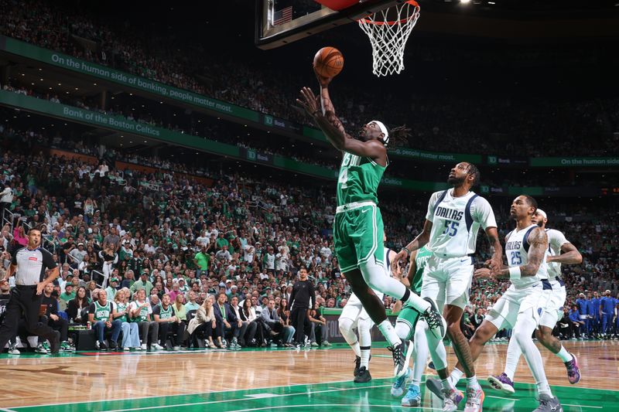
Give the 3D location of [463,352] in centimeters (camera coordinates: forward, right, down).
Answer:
(548, 136, 130)

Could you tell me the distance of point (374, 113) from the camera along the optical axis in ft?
136

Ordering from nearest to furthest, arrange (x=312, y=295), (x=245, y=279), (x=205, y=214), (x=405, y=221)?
1. (x=312, y=295)
2. (x=245, y=279)
3. (x=205, y=214)
4. (x=405, y=221)

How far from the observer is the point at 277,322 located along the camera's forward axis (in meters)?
15.6

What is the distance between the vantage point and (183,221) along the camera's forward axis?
22.2 m

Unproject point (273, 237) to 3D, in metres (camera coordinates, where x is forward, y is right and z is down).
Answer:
(24.41, -1.42, 1.25)

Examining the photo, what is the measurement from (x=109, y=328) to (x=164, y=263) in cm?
583

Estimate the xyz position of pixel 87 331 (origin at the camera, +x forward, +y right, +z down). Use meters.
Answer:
(12.09, -4.34, 2.45)

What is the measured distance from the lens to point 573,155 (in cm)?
4178

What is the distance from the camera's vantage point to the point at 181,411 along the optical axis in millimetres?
5078

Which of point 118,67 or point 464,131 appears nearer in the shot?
point 118,67

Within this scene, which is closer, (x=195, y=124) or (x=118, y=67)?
(x=118, y=67)

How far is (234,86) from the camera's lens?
1318 inches

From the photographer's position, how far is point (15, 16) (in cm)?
2394

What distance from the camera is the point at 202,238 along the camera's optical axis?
20719 millimetres

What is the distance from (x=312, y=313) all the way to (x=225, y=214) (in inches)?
405

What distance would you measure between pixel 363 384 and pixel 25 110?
21.0 metres

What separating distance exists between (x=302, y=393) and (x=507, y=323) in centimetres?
253

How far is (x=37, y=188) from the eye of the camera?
20203 millimetres

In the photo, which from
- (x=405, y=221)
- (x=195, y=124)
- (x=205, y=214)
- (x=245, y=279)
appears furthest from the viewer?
(x=405, y=221)

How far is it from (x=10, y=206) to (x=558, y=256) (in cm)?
1530

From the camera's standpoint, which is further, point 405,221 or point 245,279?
point 405,221

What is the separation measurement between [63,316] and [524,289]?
9230 millimetres
